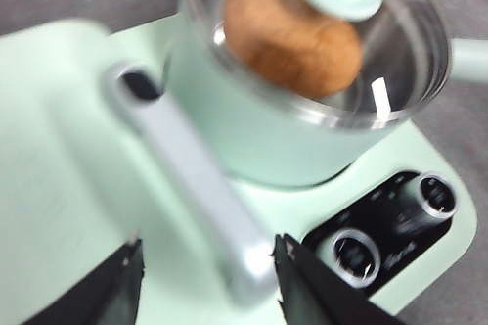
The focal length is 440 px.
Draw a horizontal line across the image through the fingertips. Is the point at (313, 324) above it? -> no
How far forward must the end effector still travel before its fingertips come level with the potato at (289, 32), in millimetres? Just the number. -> 156
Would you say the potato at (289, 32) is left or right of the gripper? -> right
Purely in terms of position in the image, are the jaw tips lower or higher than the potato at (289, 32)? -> lower
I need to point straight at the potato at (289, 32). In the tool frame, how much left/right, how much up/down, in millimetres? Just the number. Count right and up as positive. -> [44, 41]
